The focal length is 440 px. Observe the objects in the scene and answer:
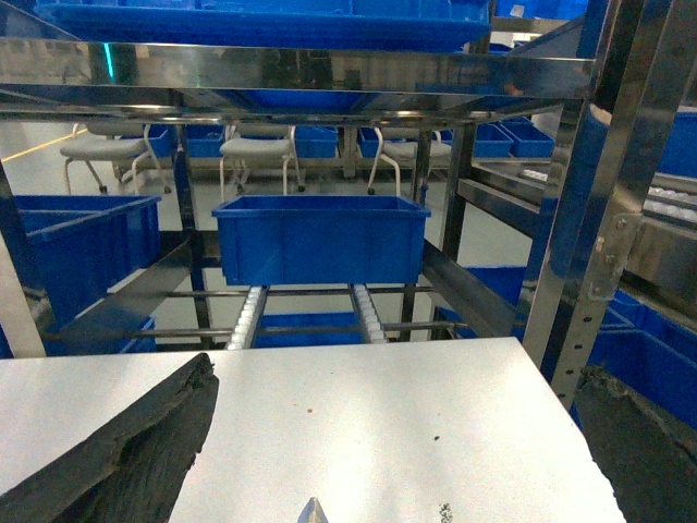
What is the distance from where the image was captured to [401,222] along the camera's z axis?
0.965 m

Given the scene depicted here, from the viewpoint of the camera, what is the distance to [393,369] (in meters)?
0.526

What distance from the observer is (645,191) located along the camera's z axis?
53.3 cm

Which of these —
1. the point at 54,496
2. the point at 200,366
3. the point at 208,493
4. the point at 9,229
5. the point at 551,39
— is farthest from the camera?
the point at 551,39

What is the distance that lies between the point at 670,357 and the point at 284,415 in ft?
3.228

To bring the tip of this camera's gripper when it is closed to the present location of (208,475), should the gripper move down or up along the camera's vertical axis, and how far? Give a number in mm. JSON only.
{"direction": "down", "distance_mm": 163}

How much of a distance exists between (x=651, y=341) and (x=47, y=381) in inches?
47.82

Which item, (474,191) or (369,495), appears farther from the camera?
(474,191)

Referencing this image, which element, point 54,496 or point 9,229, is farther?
point 9,229

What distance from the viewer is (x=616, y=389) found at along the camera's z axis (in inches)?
3.53

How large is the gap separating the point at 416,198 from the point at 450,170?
0.393 feet

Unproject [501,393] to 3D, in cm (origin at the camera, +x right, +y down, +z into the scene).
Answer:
(16.3, 14.0, 49.4)

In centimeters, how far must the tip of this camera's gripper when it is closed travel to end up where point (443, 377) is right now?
43.8

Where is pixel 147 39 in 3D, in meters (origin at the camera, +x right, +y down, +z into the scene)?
(-0.203, -0.223, 0.418)

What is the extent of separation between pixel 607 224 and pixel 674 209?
0.338 m

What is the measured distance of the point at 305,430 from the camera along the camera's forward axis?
17.36 inches

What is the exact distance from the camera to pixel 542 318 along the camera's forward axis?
0.583m

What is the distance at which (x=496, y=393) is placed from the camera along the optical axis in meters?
0.494

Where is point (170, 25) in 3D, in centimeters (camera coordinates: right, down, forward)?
(-17.2, -22.5, 39.7)

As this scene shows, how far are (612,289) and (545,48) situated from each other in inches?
13.55

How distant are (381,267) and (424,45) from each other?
0.589 meters

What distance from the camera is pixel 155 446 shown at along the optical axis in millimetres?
77

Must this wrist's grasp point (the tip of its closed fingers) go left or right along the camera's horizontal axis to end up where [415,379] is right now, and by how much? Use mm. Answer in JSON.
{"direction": "right", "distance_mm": 58}

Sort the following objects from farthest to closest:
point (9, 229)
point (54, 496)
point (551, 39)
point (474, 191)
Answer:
point (474, 191), point (551, 39), point (9, 229), point (54, 496)

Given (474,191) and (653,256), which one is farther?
(474,191)

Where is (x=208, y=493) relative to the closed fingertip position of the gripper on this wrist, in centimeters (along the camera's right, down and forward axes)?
(-13.9, 17.1, 27.6)

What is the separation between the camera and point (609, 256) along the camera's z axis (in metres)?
0.577
